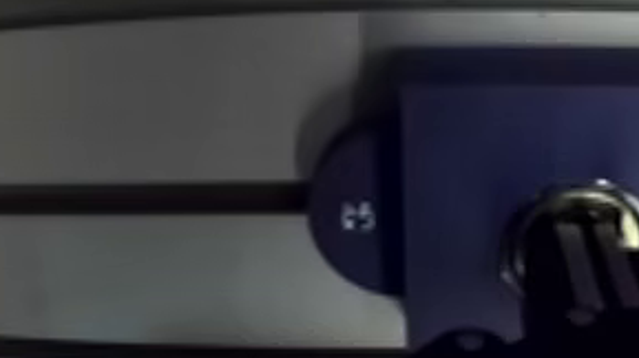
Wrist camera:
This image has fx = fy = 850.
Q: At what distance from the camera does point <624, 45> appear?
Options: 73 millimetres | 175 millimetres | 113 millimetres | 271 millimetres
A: 175 millimetres
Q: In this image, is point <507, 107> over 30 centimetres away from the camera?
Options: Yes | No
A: No
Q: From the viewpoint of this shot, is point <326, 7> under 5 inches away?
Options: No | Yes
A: No
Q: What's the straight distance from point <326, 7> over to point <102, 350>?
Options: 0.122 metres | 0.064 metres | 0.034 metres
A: 0.122 metres
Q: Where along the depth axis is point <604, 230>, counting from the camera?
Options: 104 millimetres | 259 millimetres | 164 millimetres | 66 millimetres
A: 164 millimetres
